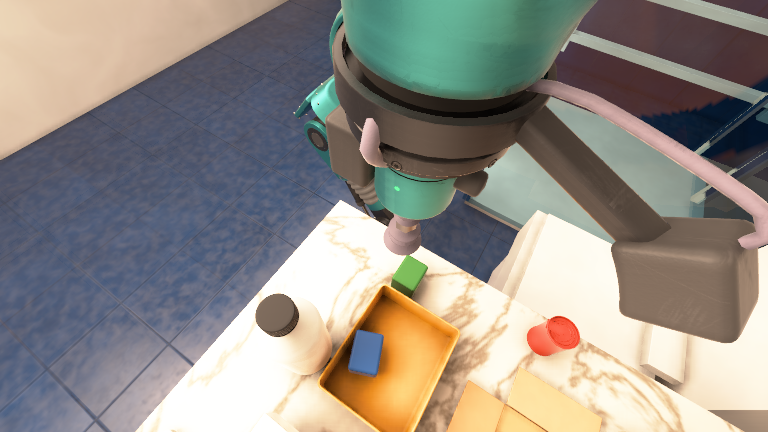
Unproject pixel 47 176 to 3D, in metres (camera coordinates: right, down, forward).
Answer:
(-1.759, -0.206, 1.631)

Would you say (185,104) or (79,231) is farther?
(185,104)

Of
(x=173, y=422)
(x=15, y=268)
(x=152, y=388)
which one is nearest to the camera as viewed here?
(x=173, y=422)

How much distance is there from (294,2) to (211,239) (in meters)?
2.331

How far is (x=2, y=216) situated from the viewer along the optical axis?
149.6 centimetres

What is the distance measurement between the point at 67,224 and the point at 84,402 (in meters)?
0.850

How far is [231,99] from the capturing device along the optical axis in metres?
2.020

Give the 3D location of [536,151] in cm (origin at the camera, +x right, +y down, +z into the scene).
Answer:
(4.3, -1.8, 8.8)

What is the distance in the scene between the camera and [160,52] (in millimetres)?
2075

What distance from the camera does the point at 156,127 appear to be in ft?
6.087

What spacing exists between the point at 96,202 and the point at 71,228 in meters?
0.157

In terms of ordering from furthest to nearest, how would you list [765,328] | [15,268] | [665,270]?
[15,268] → [765,328] → [665,270]

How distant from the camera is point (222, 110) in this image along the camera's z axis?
6.435 ft

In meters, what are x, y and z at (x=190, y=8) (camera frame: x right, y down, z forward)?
(-1.303, -1.398, 2.101)

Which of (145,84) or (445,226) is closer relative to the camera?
(445,226)

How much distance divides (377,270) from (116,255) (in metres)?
1.508

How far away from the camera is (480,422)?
16.19 inches

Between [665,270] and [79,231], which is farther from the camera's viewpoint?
[79,231]

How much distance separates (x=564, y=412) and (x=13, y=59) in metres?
2.566

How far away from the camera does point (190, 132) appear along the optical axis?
1848 millimetres

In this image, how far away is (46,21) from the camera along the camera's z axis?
61.73 inches

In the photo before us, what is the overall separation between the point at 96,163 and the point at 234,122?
738 millimetres

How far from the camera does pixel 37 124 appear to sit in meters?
1.726
